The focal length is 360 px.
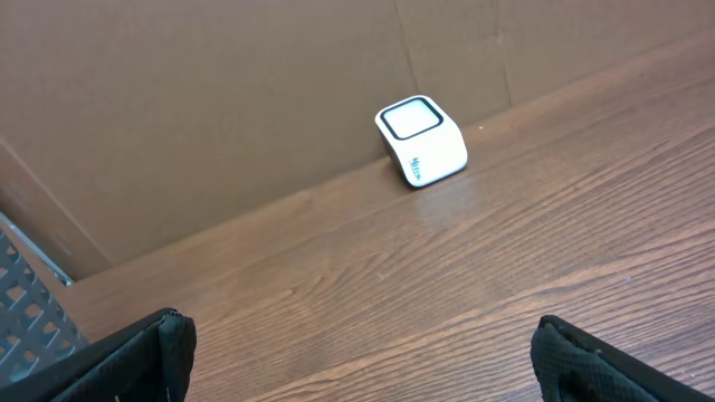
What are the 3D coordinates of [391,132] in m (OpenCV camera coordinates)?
(0.045, -0.097, 0.503)

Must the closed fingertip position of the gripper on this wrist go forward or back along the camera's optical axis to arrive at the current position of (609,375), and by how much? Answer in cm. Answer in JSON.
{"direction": "back", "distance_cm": 2.8}

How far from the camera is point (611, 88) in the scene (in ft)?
1.78

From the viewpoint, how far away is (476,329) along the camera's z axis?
11.08 inches

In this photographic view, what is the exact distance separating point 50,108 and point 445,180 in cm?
61.2

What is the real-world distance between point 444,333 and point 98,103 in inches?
23.83

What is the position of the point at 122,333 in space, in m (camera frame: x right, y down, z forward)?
(-0.050, 0.028, 0.076)

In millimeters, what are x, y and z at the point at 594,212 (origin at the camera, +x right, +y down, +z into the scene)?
(223, 10, 340)

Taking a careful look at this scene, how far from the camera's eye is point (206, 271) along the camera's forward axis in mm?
510

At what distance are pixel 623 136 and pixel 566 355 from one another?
1.487 feet

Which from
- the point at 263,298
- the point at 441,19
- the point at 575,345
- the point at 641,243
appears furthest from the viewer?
the point at 441,19

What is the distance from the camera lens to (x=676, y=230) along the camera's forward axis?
0.957 ft

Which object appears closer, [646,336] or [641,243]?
[646,336]

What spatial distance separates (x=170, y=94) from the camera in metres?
0.56

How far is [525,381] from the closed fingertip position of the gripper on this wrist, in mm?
198

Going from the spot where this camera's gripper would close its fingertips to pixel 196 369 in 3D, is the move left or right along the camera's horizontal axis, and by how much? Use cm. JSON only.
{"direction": "left", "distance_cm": 16.0}

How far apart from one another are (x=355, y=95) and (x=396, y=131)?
5.11 inches

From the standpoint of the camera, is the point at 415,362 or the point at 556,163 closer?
the point at 415,362

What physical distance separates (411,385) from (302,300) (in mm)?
160

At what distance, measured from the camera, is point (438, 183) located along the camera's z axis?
48.9cm

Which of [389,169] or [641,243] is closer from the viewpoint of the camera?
[641,243]

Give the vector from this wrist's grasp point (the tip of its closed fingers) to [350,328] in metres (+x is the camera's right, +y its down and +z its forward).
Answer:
(-0.007, 0.081, 0.234)

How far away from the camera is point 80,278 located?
0.71 m

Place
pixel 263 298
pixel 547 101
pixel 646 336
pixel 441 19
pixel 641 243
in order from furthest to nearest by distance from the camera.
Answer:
pixel 547 101 > pixel 441 19 > pixel 263 298 > pixel 641 243 > pixel 646 336

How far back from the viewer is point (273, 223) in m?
0.57

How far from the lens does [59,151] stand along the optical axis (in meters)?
0.59

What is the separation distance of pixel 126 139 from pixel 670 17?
913 millimetres
